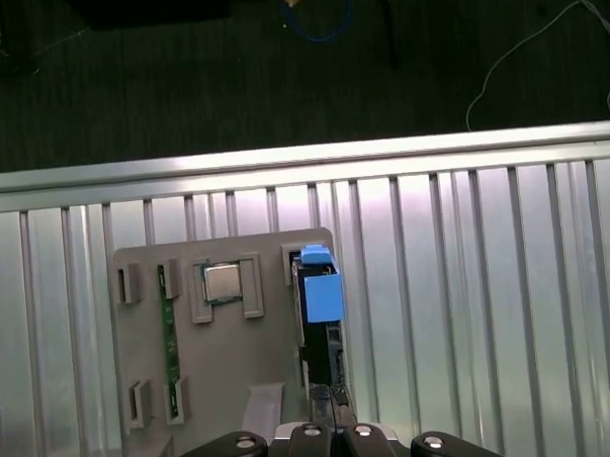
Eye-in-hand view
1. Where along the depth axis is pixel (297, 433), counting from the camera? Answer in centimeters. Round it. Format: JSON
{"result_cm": 11}
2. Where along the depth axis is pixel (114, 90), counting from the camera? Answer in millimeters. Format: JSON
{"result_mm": 1205}
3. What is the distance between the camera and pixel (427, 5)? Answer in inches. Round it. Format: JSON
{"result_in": 49}
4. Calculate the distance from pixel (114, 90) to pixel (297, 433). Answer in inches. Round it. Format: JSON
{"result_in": 52}
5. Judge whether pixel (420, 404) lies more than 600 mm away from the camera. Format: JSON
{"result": false}
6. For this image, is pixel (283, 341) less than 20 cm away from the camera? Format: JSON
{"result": false}
